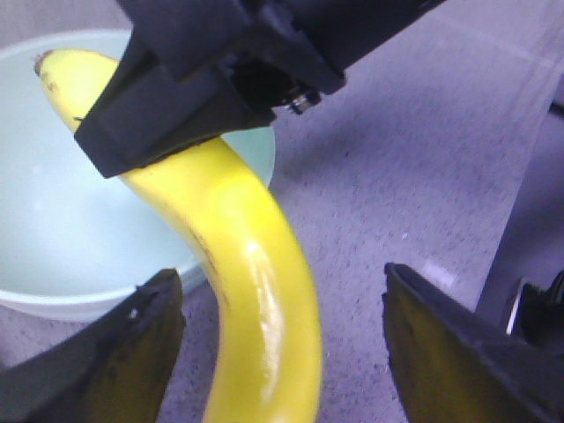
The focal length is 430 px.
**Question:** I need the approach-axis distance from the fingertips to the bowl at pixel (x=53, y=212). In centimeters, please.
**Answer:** It's 17.6 cm.

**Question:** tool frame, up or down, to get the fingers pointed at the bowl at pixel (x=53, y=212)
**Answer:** Move the gripper down.

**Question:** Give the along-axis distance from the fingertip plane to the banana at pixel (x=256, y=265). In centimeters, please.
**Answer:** The banana at pixel (x=256, y=265) is 3.4 cm ahead.

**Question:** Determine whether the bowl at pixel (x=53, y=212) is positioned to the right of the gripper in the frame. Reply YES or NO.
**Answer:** NO

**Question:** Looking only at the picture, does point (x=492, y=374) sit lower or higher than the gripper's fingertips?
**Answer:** In the picture, point (x=492, y=374) appears lower than the gripper's fingertips.

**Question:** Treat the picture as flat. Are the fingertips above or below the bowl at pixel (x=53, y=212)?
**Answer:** The fingertips appear below the bowl at pixel (x=53, y=212) in the picture.

